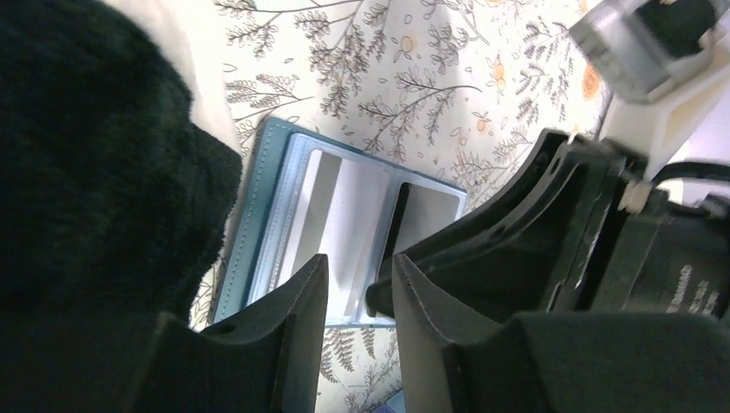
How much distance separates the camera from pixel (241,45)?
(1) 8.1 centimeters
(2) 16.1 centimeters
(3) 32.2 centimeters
2

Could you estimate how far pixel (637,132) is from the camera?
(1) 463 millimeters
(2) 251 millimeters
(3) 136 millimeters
3

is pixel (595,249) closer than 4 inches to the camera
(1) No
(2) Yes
1

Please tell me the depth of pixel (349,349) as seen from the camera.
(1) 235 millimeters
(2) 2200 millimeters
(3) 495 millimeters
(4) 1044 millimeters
1

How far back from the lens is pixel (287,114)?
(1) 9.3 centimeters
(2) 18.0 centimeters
2

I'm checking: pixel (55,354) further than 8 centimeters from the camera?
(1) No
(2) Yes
1

